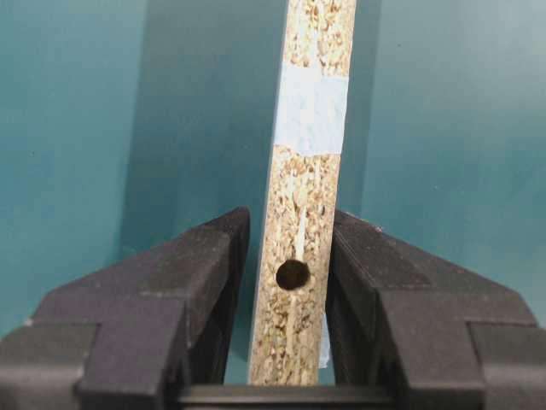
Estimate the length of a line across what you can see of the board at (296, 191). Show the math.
True size ≈ 1.6 cm
Opposite edges: (268, 189), (336, 195)
Apparent size = sqrt((336 - 268)^2 + (195 - 189)^2) = 68 px
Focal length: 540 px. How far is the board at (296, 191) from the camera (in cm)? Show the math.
Depth = focal length * true size / apparent size = 540 * 1.6 / 68 = 12.7 cm
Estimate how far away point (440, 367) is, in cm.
6.7
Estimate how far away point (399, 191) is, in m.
0.16
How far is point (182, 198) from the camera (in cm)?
15.8
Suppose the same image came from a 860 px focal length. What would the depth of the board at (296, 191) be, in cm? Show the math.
Depth = focal length * true size / apparent size = 860 * 1.6 / 68 = 20.2 cm
